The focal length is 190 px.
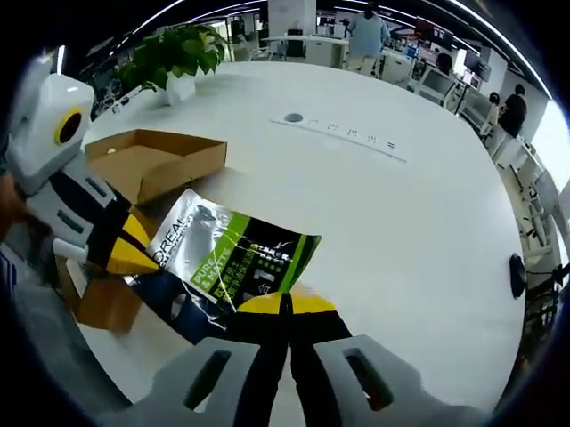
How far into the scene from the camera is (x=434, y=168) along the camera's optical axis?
28.9cm

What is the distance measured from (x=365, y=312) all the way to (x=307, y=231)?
4.61 inches

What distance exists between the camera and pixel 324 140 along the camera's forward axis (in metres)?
0.321

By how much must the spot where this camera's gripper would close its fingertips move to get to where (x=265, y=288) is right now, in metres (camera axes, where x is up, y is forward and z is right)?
(-0.004, 0.006, -0.026)

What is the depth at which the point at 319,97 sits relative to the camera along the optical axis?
1.439ft

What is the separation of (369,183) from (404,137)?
0.207m

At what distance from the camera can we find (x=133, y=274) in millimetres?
118

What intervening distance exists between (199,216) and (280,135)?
230 millimetres

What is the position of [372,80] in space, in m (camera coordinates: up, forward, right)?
(0.546, 0.587, 0.364)

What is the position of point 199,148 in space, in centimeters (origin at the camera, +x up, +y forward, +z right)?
(10.1, 27.1, -14.1)

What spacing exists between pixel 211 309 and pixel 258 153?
25.0 cm

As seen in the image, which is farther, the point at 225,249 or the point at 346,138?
the point at 346,138

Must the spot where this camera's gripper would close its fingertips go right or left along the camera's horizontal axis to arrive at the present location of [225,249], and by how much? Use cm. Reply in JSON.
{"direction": "left", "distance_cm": 6.2}

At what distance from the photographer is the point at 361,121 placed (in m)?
0.367

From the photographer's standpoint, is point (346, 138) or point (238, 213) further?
point (346, 138)

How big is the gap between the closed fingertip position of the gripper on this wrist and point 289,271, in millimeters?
15

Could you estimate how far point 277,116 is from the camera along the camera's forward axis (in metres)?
0.376

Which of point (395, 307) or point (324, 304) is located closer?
point (324, 304)

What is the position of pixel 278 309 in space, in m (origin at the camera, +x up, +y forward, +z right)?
(-0.048, 0.082, -0.004)

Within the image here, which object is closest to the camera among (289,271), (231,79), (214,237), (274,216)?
(289,271)

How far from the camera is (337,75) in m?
0.589

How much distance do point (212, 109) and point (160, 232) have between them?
407 mm

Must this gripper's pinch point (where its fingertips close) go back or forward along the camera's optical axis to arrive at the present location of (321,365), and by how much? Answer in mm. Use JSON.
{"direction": "back", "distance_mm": 82}

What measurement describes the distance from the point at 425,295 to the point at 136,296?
1.179 feet

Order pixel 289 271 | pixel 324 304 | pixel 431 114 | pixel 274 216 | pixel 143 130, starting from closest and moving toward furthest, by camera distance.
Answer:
pixel 324 304 < pixel 289 271 < pixel 274 216 < pixel 143 130 < pixel 431 114

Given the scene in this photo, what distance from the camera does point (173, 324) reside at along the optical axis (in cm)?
11.2

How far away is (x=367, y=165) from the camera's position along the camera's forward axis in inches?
11.21
